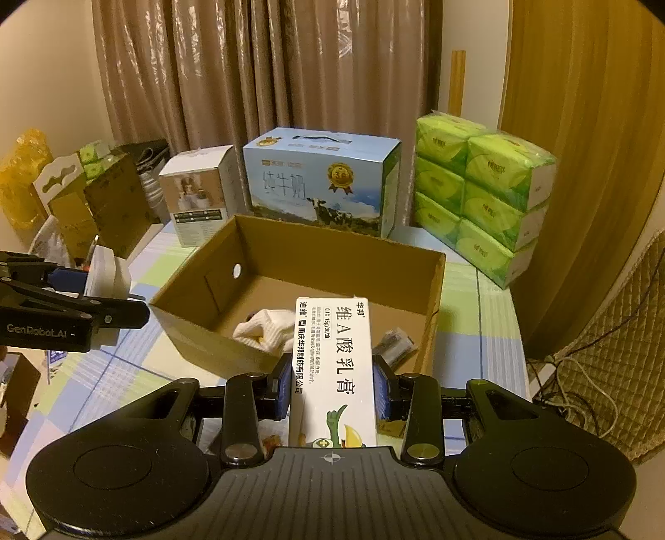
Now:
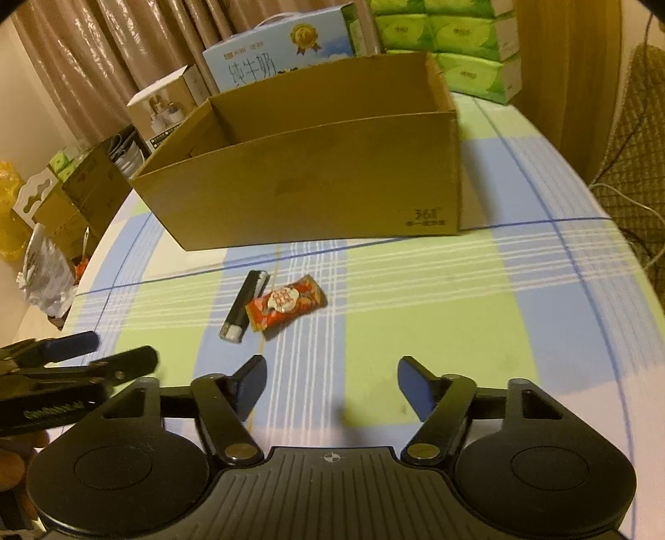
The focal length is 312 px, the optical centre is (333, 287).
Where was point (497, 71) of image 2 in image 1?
[507, 260]
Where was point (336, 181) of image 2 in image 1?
hidden
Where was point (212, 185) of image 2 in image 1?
[218, 350]
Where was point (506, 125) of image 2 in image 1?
[492, 319]
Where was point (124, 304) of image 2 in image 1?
[123, 381]
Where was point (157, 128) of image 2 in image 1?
[183, 206]
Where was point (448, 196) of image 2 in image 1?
[396, 423]
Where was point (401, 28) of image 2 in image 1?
[437, 180]
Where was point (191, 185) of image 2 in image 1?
[202, 340]
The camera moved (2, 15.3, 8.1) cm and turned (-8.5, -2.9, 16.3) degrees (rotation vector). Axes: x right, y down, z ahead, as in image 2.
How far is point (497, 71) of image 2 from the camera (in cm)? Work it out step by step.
In image 1: (507, 260)
Lens distortion: too large to triangulate
Depth by eye ≈ 36.4 cm
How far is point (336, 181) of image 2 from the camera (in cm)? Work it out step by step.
In image 1: hidden, so can't triangulate
Depth by eye ≈ 25.4 cm
